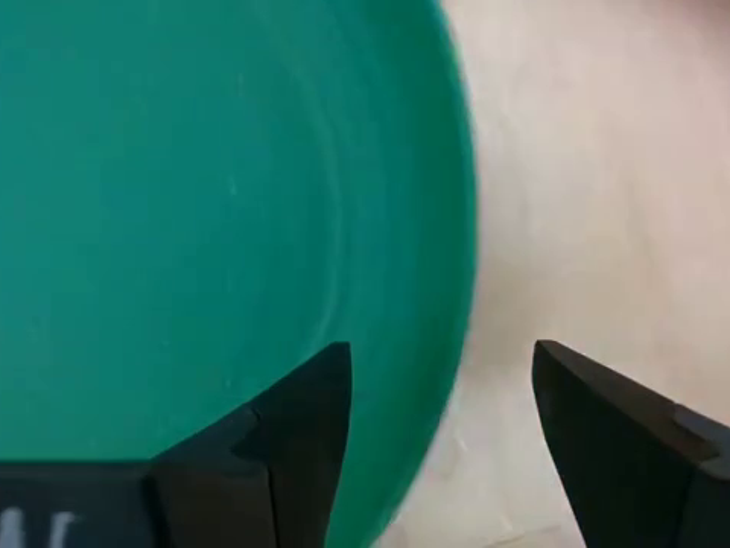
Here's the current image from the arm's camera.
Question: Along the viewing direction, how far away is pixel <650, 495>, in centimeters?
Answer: Approx. 6.3 centimeters

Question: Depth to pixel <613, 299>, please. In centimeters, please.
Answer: Approx. 13.0 centimeters

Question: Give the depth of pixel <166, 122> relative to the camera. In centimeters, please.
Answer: Approx. 14.0 centimeters

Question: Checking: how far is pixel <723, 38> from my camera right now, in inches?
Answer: Approx. 4.8 inches

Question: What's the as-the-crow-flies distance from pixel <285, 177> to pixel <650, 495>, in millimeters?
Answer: Approx. 111 millimeters

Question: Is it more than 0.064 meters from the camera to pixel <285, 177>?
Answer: Yes

